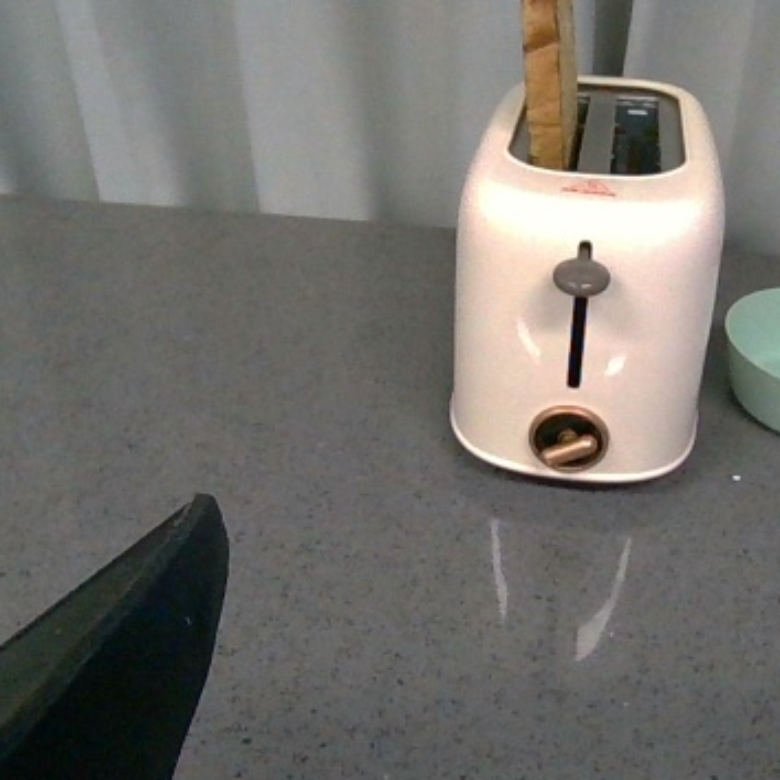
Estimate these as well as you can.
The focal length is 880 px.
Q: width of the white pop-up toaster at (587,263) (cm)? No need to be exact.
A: 12
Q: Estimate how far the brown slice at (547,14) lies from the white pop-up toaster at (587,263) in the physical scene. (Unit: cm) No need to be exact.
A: 13
